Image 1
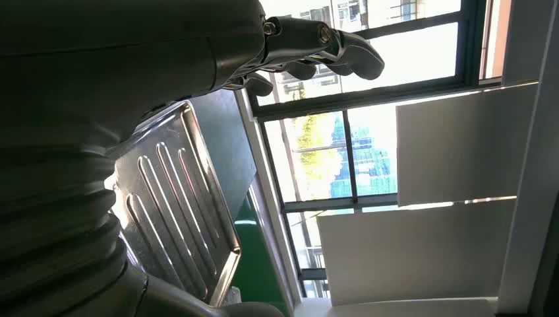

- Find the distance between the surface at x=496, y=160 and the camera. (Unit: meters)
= 2.44
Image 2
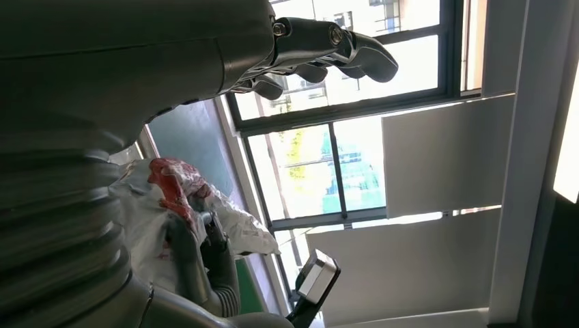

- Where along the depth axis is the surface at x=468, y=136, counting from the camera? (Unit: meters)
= 2.43
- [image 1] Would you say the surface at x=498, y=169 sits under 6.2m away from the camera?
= Yes
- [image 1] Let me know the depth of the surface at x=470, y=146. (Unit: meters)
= 2.42
